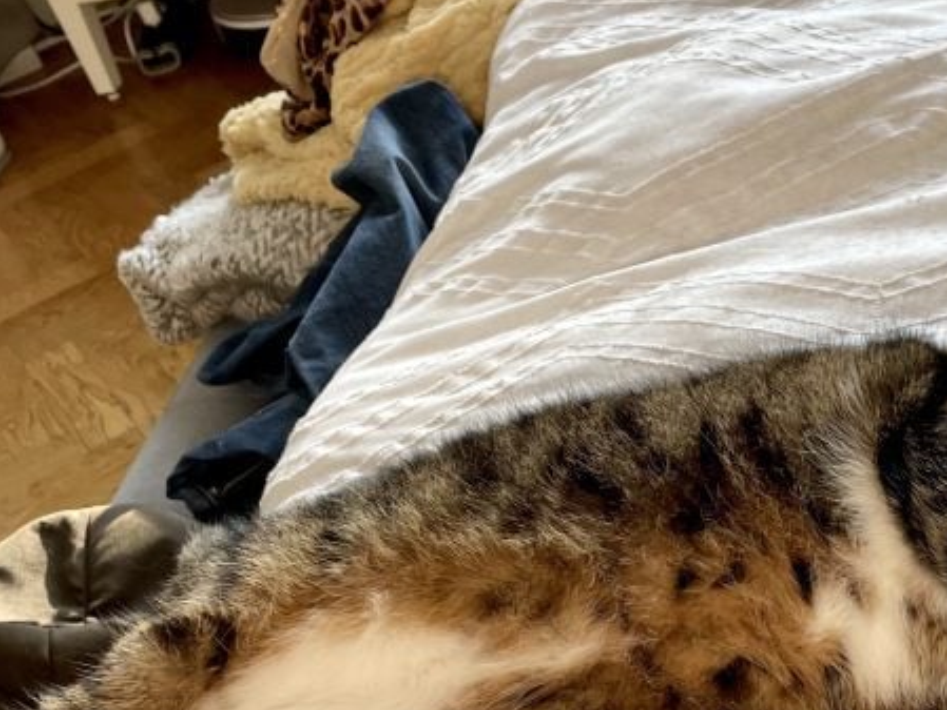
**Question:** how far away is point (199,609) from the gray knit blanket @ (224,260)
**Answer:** 63.2 centimeters

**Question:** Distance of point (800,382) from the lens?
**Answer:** 105.6 centimeters

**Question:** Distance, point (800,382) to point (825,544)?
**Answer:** 11.6 centimeters

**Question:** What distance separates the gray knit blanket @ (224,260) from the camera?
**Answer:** 158.3 centimeters

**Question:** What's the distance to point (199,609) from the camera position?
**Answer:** 105.4 centimeters

